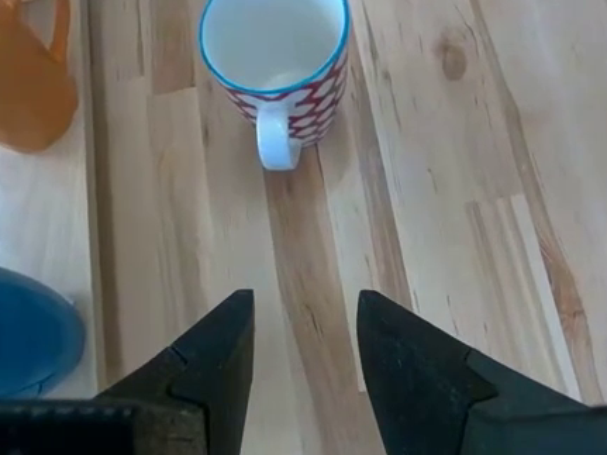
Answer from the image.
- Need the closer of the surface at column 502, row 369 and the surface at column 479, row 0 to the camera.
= surface at column 502, row 369
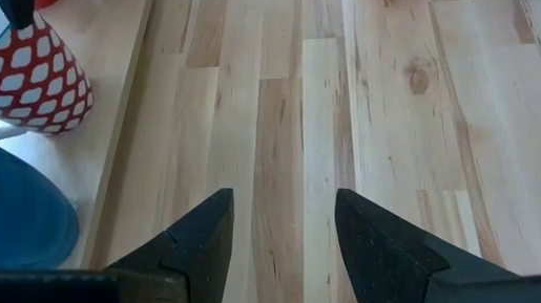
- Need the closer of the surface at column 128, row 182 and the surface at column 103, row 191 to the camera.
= surface at column 103, row 191
